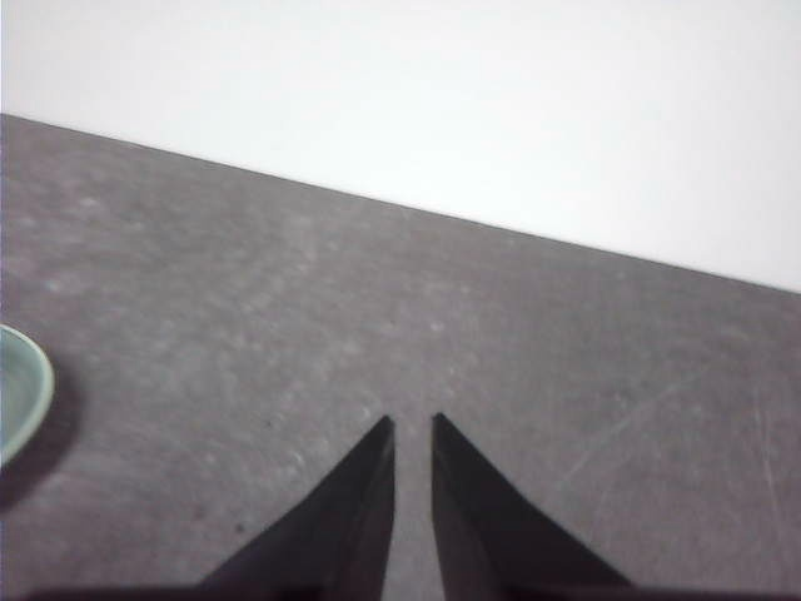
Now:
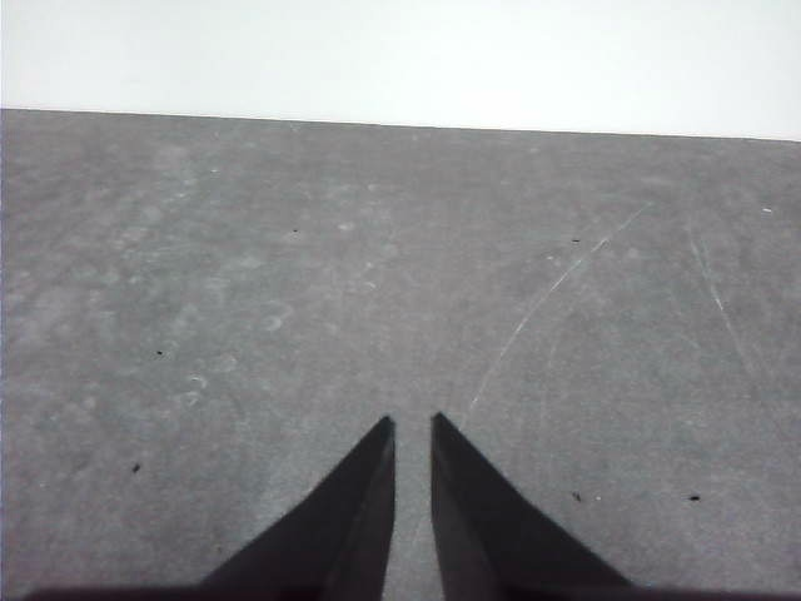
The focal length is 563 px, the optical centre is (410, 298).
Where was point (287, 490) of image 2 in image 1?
hidden
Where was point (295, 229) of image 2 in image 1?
[393, 321]
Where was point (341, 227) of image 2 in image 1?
[432, 326]
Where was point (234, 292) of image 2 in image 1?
[334, 376]
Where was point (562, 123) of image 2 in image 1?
[653, 253]
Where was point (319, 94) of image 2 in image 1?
[433, 188]
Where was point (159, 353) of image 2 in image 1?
[268, 424]
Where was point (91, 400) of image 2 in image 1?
[212, 457]
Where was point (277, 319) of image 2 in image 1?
[367, 411]
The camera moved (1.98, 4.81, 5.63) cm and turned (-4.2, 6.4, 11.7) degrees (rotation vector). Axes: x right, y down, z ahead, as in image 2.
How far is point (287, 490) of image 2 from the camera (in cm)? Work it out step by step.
In image 1: hidden, so can't triangulate
Depth ≈ 24.8 cm
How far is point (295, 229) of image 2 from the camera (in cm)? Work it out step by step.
In image 1: (393, 321)
Lens distortion: small
Without the rotation = (393, 321) rotated by (4.2, -6.4, -11.7) degrees = (331, 289)
Parallax in y = 289 - 229 = 60 px
Pixels from centre = 289 - 298 = -9 px
Depth = (focal length · move down - pixels from centre · move ahead) / parallax = (563 · 4.81 - (-9) · 5.63) / 60 = (2708.03 - (-50.67)) / 60 = 2758.7 / 60 = 46.0 cm
